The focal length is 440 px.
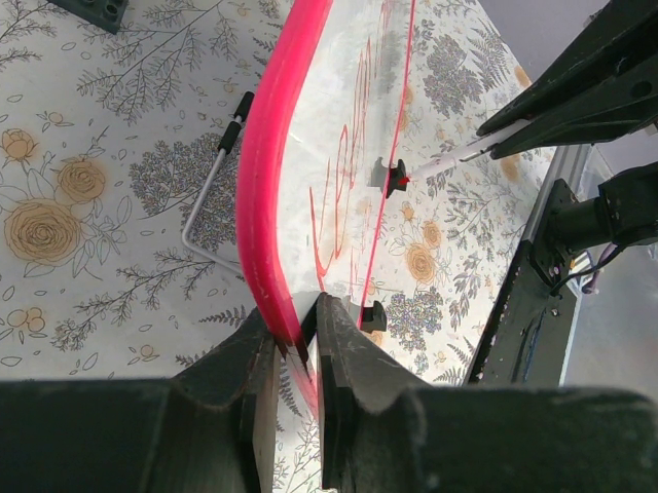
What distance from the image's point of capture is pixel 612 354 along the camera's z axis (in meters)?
0.641

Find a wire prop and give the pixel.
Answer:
(208, 183)

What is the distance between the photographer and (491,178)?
1.907ft

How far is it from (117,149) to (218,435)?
290mm

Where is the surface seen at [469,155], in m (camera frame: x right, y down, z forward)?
(0.084, -0.055, 0.270)

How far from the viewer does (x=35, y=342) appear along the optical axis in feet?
0.764

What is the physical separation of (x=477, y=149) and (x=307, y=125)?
18.1 cm

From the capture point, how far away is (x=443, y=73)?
585mm

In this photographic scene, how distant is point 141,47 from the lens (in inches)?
12.71

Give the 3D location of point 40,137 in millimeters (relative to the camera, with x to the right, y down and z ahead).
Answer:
(-178, -68, 263)

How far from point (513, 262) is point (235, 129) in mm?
386

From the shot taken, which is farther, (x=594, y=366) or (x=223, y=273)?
(x=594, y=366)

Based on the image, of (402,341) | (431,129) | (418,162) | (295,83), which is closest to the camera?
(295,83)

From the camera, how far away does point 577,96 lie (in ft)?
0.765

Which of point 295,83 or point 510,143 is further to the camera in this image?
point 510,143

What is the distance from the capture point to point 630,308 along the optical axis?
2.392 feet

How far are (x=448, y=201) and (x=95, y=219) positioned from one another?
37.1 cm

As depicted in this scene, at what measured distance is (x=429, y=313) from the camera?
1.423ft
